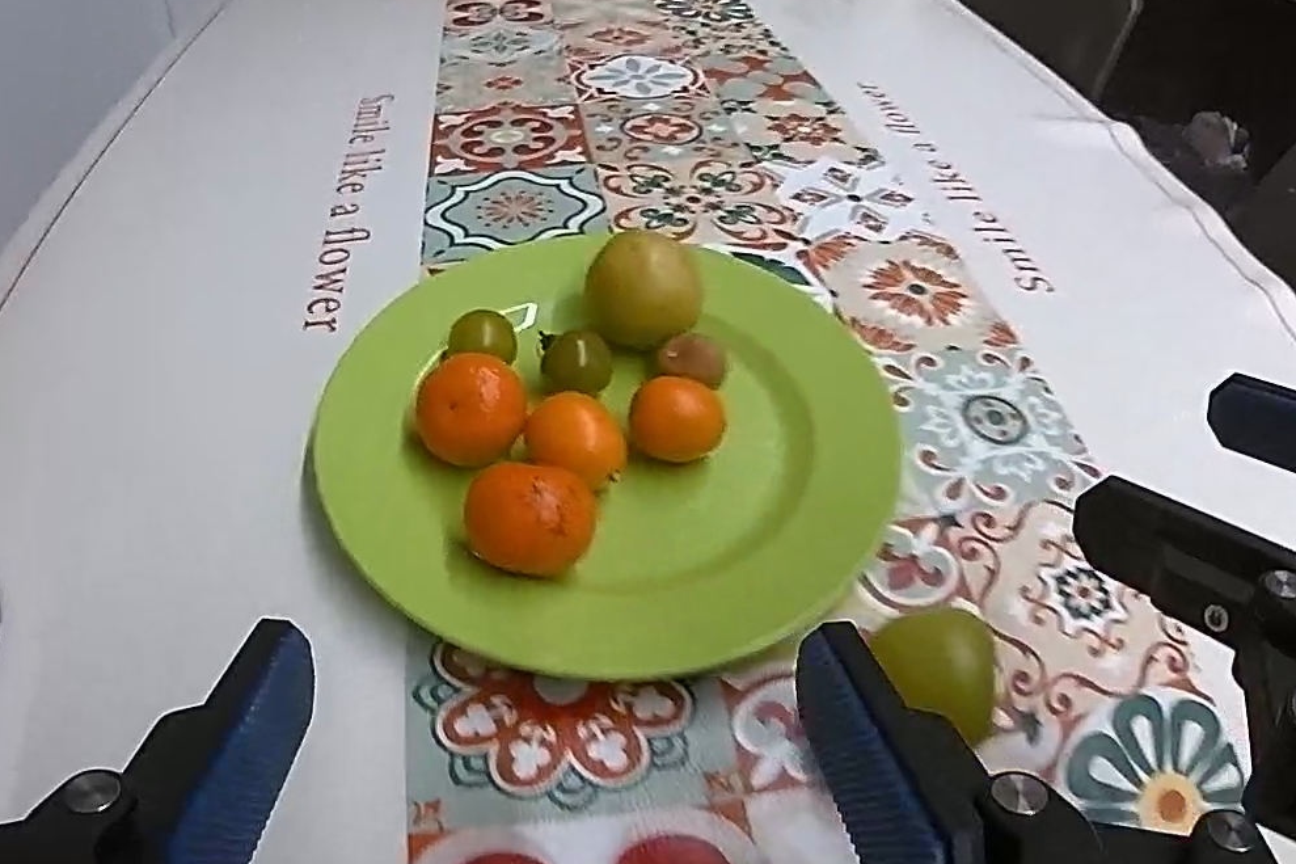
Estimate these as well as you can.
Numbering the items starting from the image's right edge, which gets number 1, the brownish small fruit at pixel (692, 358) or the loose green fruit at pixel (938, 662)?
the loose green fruit
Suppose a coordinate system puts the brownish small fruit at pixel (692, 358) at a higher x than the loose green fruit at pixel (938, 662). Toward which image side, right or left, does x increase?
left
